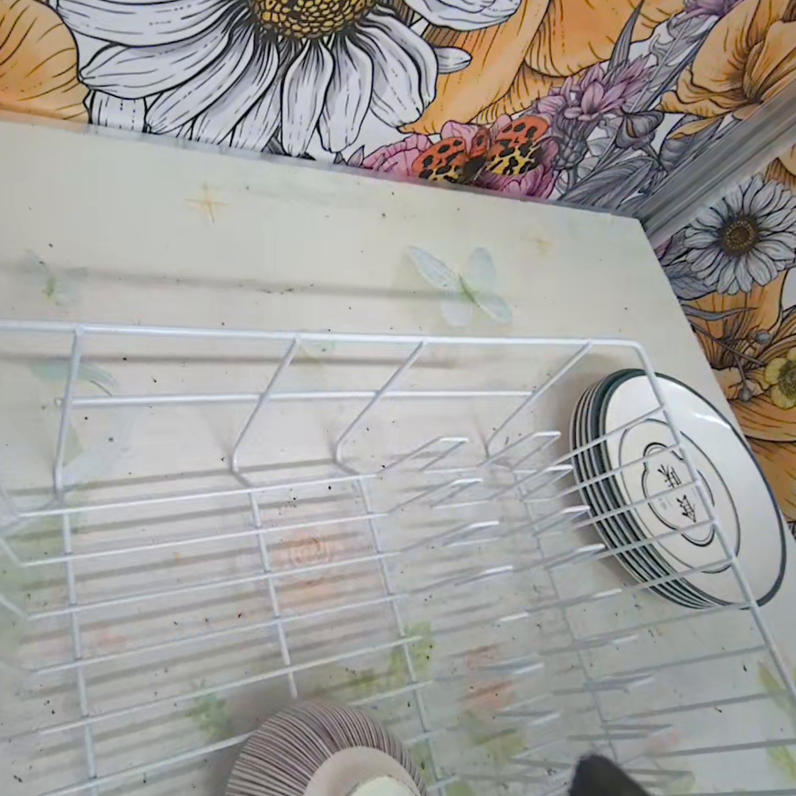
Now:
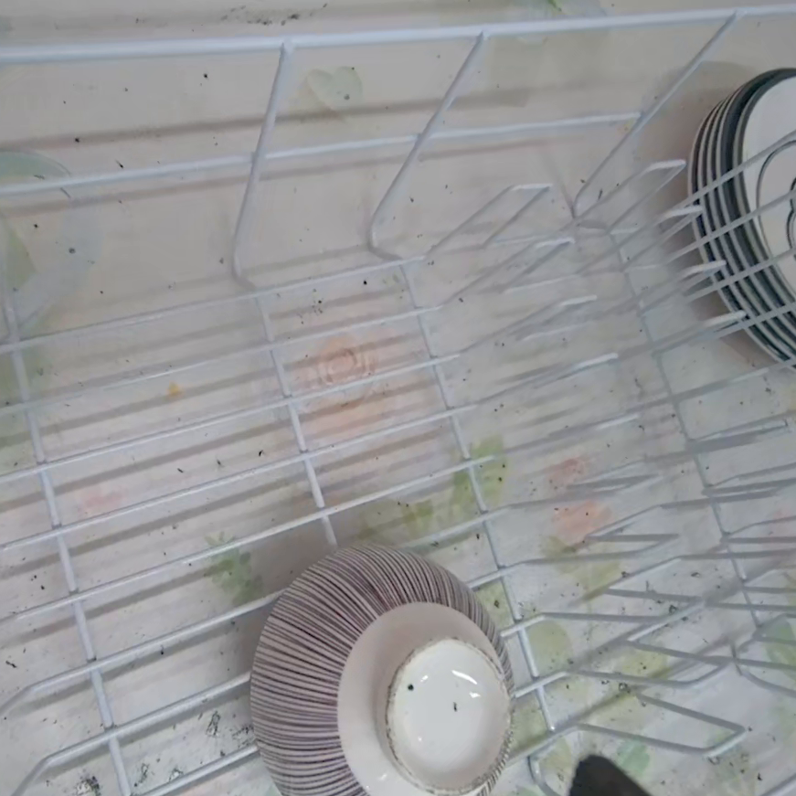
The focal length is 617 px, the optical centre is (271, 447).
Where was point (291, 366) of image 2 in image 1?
[269, 547]
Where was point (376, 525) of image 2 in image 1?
[327, 686]
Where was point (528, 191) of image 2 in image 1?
[454, 432]
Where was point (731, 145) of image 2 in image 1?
[598, 419]
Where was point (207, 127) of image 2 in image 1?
[221, 360]
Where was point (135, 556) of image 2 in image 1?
[132, 692]
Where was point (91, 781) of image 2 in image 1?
out of view
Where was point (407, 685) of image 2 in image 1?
out of view
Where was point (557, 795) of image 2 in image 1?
out of view
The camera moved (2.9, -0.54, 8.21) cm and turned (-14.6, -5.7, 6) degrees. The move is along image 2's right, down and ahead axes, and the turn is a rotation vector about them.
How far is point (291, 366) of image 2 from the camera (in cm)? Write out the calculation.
In image 1: (269, 547)
Lens distortion: small
With the camera's turn undone = (269, 547) rotated by (14.6, 5.7, -6) degrees = (333, 385)
Disparity in x = 333 - 291 = 42 px
Pixels from centre = 333 - 271 = 62 px
Depth = (focal length · move right - pixels from centre · move ahead) / disparity = (617 · 2.9 - 62 · 8.21) / 42 = (1789.3 - 509.02) / 42 = 1280.28 / 42 = 30.5 cm
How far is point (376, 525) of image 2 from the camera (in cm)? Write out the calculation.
In image 1: (327, 686)
Lens distortion: small, but non-square pixels can throw off triangulation
Estimated depth ≈ 31.0 cm
